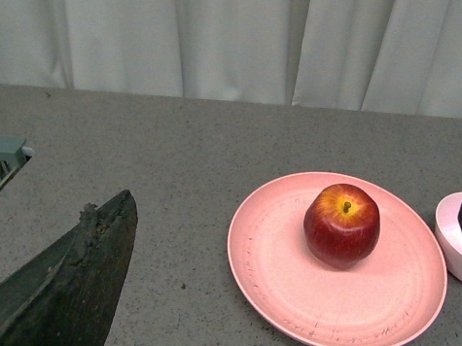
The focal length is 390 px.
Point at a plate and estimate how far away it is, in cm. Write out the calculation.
Location: (373, 306)
Opposite edges: (237, 212), (438, 313)
Size in pixels = sqrt((438 - 237)^2 + (313 - 212)^2) = 225 px
Real size ≈ 22.4 cm
Depth = focal length * real size / size in pixels = 390 * 22.4 / 225 = 38.8 cm
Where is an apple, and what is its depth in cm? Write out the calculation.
Location: (341, 219)
Opposite edges: (320, 260), (365, 193)
Size in pixels = sqrt((365 - 320)^2 + (260 - 193)^2) = 81 px
Real size ≈ 8.3 cm
Depth = focal length * real size / size in pixels = 390 * 8.3 / 81 = 40.0 cm
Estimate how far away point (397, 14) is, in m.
0.594
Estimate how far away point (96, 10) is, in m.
0.650
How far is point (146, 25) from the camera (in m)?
0.653
